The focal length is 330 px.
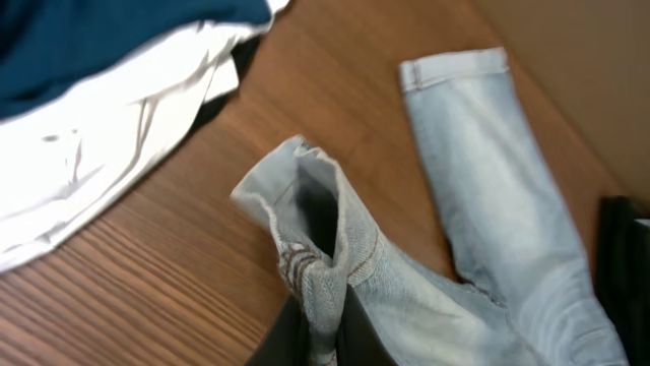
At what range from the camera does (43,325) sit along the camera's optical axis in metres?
0.224

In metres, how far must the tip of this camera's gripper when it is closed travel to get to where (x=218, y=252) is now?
0.206

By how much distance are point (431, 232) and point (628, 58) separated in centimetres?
34.8

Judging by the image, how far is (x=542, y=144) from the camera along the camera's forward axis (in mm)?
500

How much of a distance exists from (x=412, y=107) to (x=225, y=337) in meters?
0.308

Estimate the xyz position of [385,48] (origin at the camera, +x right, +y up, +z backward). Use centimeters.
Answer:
(7.1, 16.2, -39.2)

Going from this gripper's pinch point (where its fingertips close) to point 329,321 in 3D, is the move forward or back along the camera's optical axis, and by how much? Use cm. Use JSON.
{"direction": "back", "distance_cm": 1.7}

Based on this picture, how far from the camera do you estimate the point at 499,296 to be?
379mm

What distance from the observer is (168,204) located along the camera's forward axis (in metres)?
0.268

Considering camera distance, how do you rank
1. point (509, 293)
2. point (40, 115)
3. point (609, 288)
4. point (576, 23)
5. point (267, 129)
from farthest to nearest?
1. point (609, 288)
2. point (576, 23)
3. point (509, 293)
4. point (267, 129)
5. point (40, 115)

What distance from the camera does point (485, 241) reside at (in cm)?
38.0

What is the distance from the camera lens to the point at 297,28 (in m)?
0.345

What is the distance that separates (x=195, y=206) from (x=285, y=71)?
159mm

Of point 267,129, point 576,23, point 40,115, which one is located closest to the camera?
point 40,115

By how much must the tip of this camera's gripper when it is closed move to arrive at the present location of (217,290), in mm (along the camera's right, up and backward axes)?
(-89, -55, -179)

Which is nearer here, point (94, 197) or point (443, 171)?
point (94, 197)

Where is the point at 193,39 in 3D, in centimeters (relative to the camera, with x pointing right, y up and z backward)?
(-10.7, 11.8, -26.6)

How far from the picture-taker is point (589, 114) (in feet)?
1.678

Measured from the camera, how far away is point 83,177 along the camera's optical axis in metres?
0.229

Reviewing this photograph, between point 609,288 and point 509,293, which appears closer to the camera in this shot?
point 509,293

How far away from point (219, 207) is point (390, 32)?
291 millimetres

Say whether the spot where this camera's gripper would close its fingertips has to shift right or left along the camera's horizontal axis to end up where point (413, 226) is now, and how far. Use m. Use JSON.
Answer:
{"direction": "right", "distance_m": 0.100}

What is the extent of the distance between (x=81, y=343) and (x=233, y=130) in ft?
0.645

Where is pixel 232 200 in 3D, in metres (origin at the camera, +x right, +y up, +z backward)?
(-0.082, -0.014, -0.290)

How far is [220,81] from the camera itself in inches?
11.12

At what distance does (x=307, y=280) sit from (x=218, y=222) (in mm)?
221
